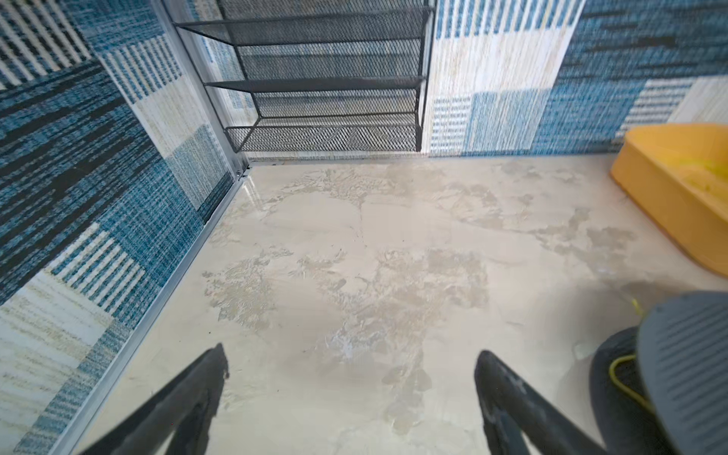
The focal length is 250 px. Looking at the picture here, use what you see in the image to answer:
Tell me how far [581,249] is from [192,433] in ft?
1.451

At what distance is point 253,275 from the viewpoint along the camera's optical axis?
368 millimetres

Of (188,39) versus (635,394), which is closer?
(635,394)

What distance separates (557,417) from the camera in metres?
0.066

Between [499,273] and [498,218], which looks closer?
[499,273]

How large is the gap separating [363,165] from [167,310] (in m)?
0.396

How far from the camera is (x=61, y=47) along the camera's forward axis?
0.297 m

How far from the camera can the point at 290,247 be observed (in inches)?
15.57

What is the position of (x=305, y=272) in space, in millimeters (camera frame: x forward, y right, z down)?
(361, -63, 69)

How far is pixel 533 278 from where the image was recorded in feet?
1.041

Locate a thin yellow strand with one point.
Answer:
(611,372)

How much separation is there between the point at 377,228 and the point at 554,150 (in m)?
0.413

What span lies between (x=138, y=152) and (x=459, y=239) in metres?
0.498

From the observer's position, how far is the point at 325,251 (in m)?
0.383

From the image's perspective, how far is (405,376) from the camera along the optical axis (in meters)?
0.259

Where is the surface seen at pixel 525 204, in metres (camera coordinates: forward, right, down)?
(0.402, 0.280, -0.022)

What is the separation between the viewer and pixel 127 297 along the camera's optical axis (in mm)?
375

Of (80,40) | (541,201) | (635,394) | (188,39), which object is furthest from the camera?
(188,39)
